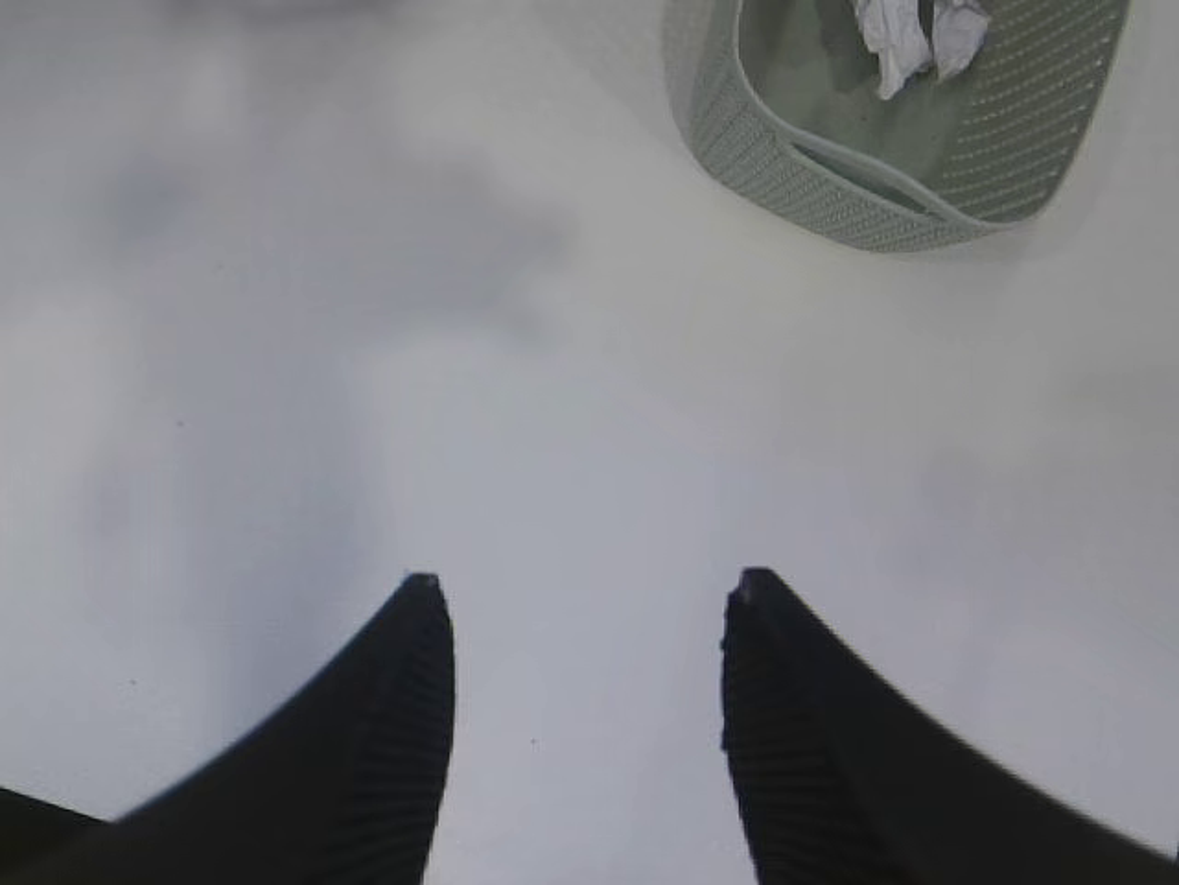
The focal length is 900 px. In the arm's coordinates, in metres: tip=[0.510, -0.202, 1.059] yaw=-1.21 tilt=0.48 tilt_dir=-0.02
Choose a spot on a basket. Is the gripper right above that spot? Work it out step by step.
Basket: at (866, 176)
Going straight down, the gripper lands at: (452, 475)
Offset right in the image ~ 0.155 m
Offset up in the image ~ 0.118 m
Image right, in the arm's axes = (cos(yaw), sin(yaw)) = (cos(-1.21), sin(-1.21)) = (0.353, -0.936)
Image up, in the arm's axes = (-sin(yaw), cos(yaw)) = (0.936, 0.353)
Move = offset right * image right + offset up * image up = 0.155 * (0.353, -0.936) + 0.118 * (0.936, 0.353) = (0.165, -0.103) m
Target = tip + move = (0.510, -0.202) + (0.165, -0.103) = (0.675, -0.305) m
Distance to move = sqrt(0.165**2 + (-0.103)**2) = 0.195 m
Lined up (within 0.02 m)? 0.195 >= 0.02, so no
